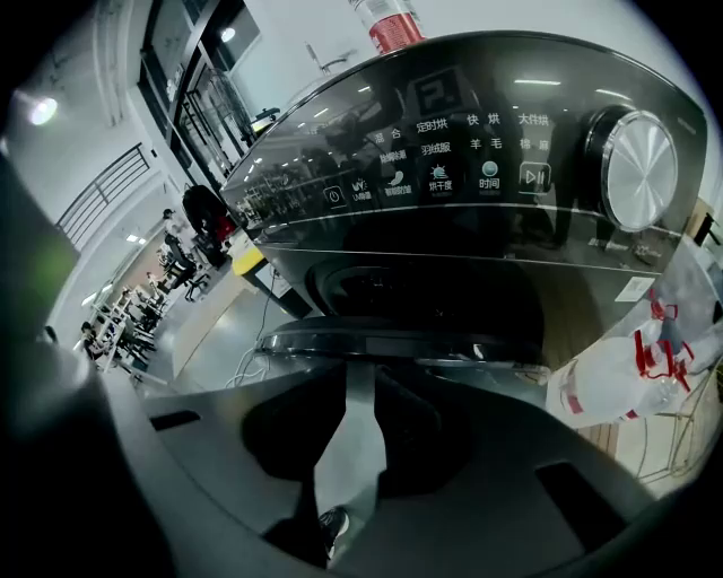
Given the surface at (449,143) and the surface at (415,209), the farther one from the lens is the surface at (415,209).
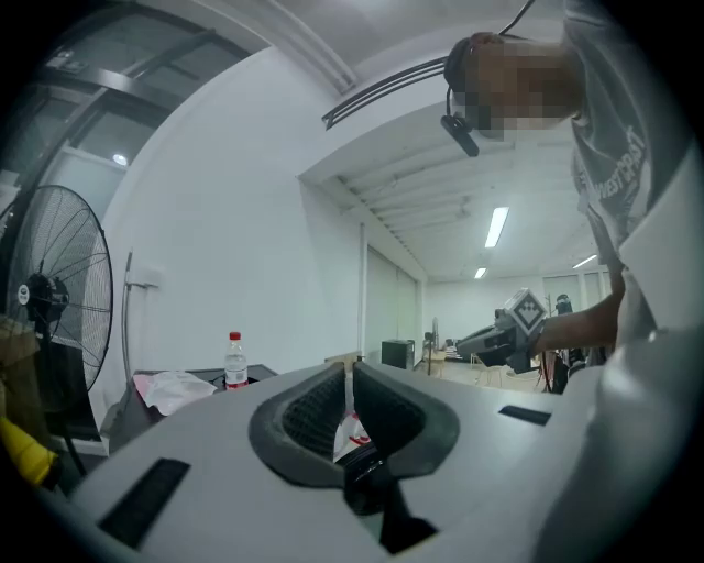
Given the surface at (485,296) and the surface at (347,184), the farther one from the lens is the surface at (485,296).
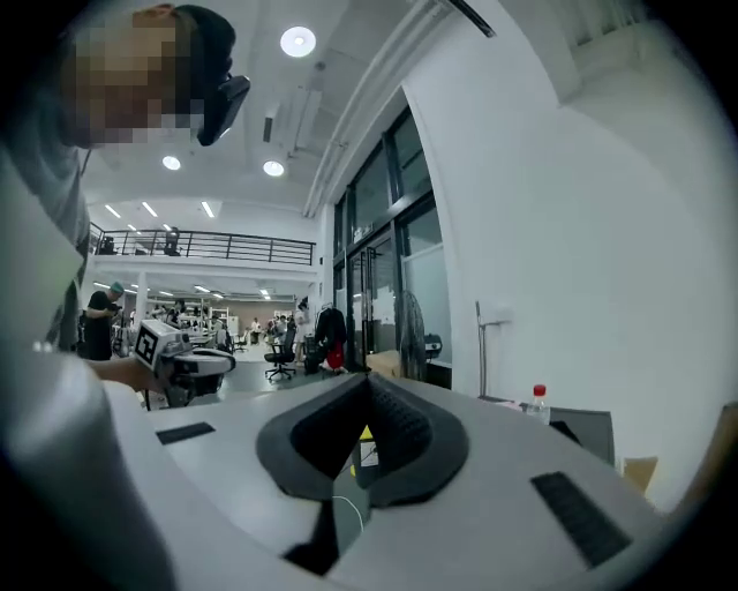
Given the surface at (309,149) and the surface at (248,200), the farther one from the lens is the surface at (248,200).
